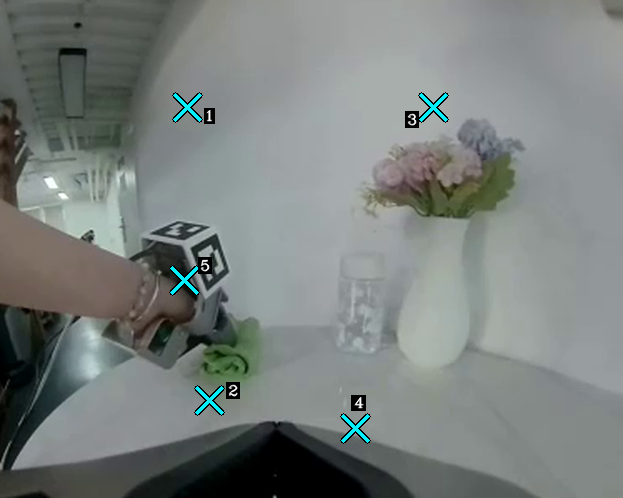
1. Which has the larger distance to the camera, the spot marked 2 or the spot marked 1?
The spot marked 1 is the farther one.
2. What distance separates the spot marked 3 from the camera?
40.4 cm, roughly.
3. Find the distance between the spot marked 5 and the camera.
I'd estimate 24.6 cm.
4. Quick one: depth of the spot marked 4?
Its depth is about 21.1 cm.
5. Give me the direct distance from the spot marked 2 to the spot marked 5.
Around 14.5 cm, point to point.
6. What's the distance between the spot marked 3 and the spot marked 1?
Looks like 117.8 cm.
